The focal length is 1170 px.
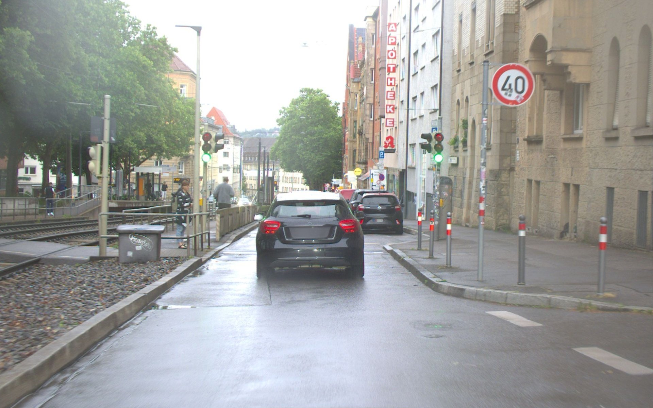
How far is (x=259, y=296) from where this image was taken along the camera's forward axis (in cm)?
1636

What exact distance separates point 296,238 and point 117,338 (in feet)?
22.0

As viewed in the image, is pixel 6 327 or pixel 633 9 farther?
pixel 633 9

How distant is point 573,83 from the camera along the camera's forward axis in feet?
94.9

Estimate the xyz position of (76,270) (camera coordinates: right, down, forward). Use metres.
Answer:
(-4.36, 1.24, 20.50)

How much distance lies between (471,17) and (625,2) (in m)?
24.7

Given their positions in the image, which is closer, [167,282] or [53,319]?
[53,319]

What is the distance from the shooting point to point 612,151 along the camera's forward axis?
25146 mm

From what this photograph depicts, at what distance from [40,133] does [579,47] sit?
183 feet

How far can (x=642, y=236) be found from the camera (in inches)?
888

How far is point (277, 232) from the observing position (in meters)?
18.3

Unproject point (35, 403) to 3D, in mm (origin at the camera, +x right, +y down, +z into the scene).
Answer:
(-2037, 1423, 8211)

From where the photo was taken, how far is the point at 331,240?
59.6ft

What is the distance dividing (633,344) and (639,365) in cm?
114

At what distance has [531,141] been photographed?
34.5 m

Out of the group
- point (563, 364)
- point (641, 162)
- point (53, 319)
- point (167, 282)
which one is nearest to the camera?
point (563, 364)

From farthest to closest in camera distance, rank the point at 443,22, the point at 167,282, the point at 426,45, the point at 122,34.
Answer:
the point at 122,34 > the point at 426,45 > the point at 443,22 > the point at 167,282

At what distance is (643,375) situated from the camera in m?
9.32

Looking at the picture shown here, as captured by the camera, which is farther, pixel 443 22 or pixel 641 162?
pixel 443 22

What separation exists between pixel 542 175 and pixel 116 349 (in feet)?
75.5

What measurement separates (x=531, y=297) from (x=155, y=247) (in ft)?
30.7

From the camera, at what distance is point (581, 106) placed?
2880 cm

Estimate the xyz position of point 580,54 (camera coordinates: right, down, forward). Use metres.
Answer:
(5.77, -3.25, 26.22)
